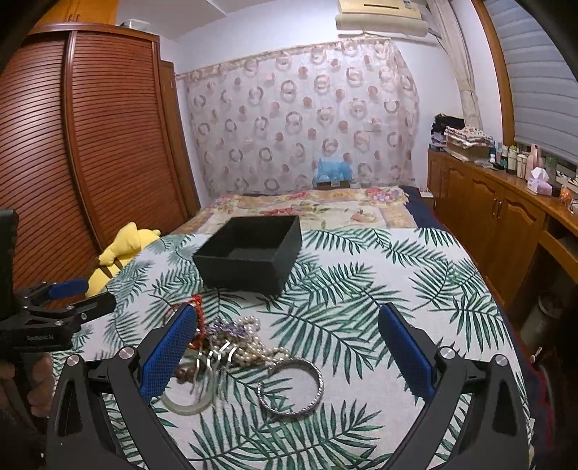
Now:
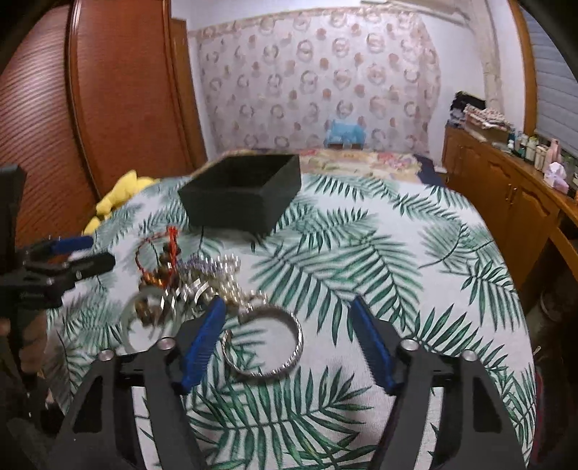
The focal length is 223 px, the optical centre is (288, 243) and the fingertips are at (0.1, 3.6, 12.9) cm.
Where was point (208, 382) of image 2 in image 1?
[249, 424]
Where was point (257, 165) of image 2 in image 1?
[260, 227]
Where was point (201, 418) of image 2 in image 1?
[246, 453]
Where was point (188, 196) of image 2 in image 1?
[203, 261]
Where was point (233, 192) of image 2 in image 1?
[246, 260]
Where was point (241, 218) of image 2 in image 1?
[255, 282]
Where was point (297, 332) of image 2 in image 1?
[317, 377]
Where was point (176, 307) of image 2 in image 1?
[211, 366]
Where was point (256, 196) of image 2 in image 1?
[268, 263]
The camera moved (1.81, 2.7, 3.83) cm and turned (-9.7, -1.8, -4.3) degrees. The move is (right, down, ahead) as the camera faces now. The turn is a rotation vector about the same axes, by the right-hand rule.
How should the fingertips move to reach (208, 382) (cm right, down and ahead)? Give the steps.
Same point in image 1: (249, 424)
Lens distortion: large, but it mostly cancels out here
Without the rotation = (249, 424) rotated by (9.7, 1.8, 4.3) degrees = (249, 365)
Parallax in x = 249 - 208 = 41 px
Pixels from centre = 249 - 288 = -39 px
Depth = (focal length · move right - pixels from centre · move ahead) / parallax = (223 · 1.81 - (-39) · 3.83) / 41 = (403.63 - (-149.37)) / 41 = 553 / 41 = 13.5 cm
Right of the camera ≈ -5.9 cm
Down from the camera ≈ 10.3 cm
Offset = (right, down, depth) - fingertips = (-5.9, 10.3, 13.5) - (0.1, 3.6, 12.9) = (-6.0, 6.7, 0.6) cm
If I closed now, would that point be between the fingertips? no
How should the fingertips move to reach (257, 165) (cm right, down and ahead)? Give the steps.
Same point in image 1: (260, 227)
Lens distortion: too large to triangulate
Depth ≈ 33.6 cm
Right of the camera ≈ -4.8 cm
Down from the camera ≈ -12.5 cm
Offset = (right, down, depth) - fingertips = (-4.8, -12.5, 33.6) - (0.1, 3.6, 12.9) = (-4.9, -16.1, 20.7) cm
If I closed now, would that point be between the fingertips? no
